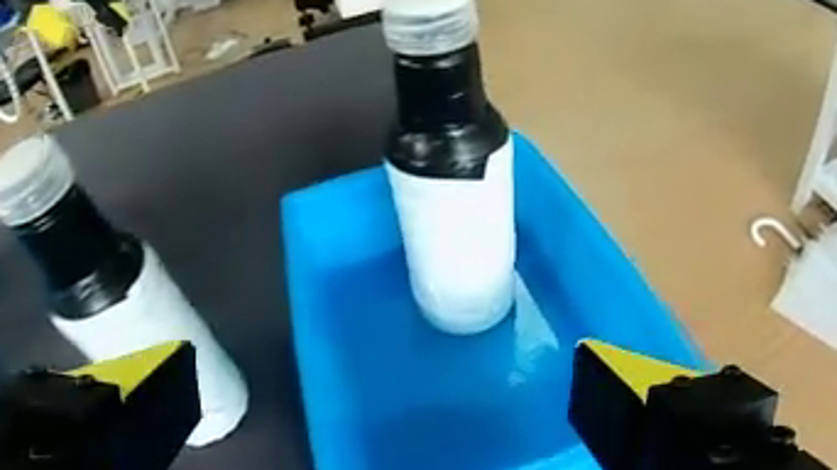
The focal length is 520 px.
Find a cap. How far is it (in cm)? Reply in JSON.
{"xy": [427, 18], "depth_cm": 20.4}
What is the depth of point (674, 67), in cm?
200.0
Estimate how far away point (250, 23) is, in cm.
320.3
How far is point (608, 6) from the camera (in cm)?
259.6
